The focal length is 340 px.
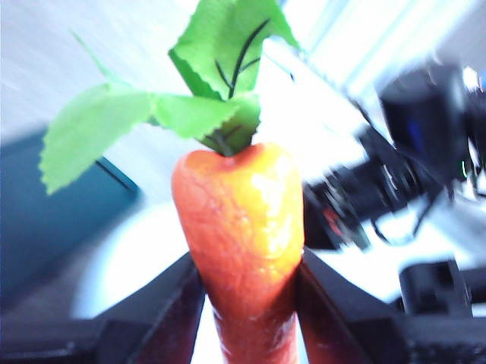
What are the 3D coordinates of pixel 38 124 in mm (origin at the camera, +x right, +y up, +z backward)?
(-276, 76, -454)

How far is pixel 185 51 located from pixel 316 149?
0.711 m

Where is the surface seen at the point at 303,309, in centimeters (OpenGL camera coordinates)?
(1.8, -4.1, -11.1)

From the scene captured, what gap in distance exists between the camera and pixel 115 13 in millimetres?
736

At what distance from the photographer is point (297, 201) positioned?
9.9cm

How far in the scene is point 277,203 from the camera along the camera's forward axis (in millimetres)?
90

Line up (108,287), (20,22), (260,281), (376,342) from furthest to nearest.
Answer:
(20,22) > (108,287) > (260,281) > (376,342)

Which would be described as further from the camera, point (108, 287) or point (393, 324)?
point (108, 287)

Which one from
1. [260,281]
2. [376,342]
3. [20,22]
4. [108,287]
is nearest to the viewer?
[376,342]

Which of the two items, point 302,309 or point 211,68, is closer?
point 211,68

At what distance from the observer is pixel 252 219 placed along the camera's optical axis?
8.9cm

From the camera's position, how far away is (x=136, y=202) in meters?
0.445

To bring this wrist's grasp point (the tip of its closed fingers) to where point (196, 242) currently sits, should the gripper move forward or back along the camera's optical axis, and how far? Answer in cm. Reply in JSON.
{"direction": "back", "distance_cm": 3.5}

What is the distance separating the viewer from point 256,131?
3.64 inches

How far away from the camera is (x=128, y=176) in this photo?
46.3 centimetres

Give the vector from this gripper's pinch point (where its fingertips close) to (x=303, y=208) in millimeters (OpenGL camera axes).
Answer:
(53, 2, -194)

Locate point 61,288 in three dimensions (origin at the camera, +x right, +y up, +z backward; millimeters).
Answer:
(-180, -102, -335)

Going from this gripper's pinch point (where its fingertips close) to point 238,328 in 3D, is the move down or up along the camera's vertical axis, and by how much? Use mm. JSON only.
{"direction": "down", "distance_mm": 21}

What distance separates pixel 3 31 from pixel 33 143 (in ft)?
0.826

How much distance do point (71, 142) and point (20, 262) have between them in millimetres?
312

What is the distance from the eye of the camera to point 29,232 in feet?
1.161

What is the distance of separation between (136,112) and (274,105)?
761 mm

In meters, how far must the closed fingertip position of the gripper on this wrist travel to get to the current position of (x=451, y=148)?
0.215

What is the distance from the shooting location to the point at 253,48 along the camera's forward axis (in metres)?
0.083

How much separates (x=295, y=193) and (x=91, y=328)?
0.195 feet

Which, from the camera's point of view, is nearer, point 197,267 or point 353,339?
point 353,339

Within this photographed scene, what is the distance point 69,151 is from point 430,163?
27.4 centimetres
